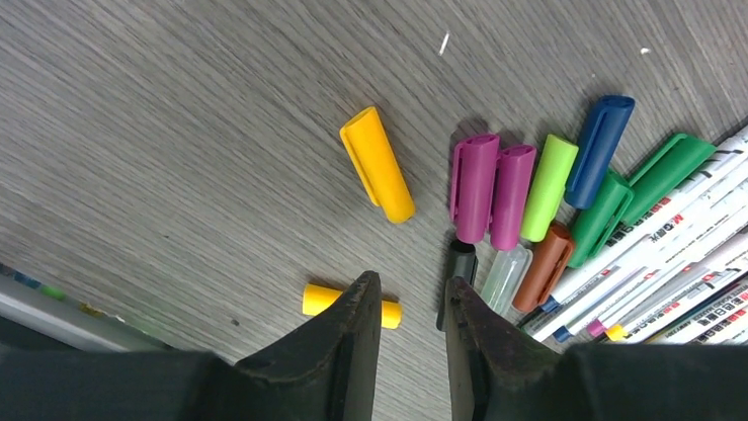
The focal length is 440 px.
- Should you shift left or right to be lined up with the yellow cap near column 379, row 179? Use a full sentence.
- Relative to the gripper, the yellow cap near column 379, row 179 is on the left.
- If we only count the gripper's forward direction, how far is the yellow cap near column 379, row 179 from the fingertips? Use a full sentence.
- Ignoring sideways offset, the yellow cap near column 379, row 179 is ahead of the fingertips along the gripper's axis by 28 millimetres.
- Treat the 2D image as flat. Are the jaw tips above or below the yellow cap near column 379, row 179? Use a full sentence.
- In the 2D image, the jaw tips are below the yellow cap near column 379, row 179.
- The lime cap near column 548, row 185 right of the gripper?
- yes
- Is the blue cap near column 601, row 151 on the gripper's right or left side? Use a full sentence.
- Measured against the claw, the blue cap near column 601, row 151 lies right.
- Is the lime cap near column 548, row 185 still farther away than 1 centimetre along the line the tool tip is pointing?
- yes
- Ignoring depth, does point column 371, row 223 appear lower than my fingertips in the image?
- No.
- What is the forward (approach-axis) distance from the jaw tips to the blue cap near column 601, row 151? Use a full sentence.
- For the fingertips to be even with the blue cap near column 601, row 151, the arm must advance 38 millimetres.
